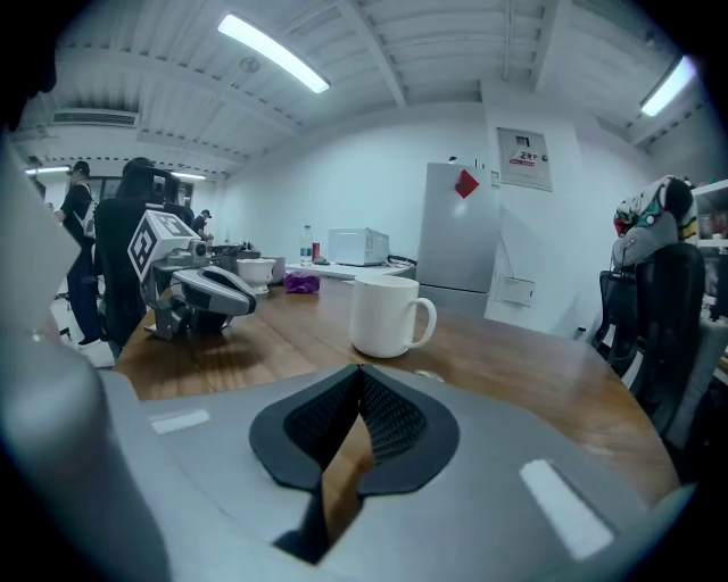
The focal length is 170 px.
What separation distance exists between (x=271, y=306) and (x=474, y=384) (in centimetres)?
37.9

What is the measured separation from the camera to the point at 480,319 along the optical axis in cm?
34.3

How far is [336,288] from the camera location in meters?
0.570

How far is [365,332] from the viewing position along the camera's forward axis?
19.2cm

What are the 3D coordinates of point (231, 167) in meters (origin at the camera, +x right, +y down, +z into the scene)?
(-2.952, -2.681, 2.802)

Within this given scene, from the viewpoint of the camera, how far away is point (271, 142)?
2.256m

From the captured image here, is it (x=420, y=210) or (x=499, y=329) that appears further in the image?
(x=420, y=210)

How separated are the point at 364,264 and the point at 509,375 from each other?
38.98 inches

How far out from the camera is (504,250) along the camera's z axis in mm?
1062

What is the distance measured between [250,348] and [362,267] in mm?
932

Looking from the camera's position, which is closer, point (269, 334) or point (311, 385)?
point (311, 385)

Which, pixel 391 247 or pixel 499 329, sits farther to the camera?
pixel 391 247

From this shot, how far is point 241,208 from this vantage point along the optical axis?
2865mm

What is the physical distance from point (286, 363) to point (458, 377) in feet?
0.632

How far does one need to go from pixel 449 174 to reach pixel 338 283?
95.7 centimetres

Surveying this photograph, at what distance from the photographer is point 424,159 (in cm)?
136.2

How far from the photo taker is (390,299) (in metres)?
0.178

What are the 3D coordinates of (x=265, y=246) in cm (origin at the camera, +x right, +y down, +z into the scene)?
(-161.8, -68.5, 257.4)

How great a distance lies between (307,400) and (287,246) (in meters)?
2.596

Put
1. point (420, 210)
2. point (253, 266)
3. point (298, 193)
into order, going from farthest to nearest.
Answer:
point (298, 193), point (420, 210), point (253, 266)

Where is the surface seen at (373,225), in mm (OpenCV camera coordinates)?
(102, -639, 1709)

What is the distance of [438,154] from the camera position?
1292 millimetres

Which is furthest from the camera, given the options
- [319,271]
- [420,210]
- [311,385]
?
[420,210]
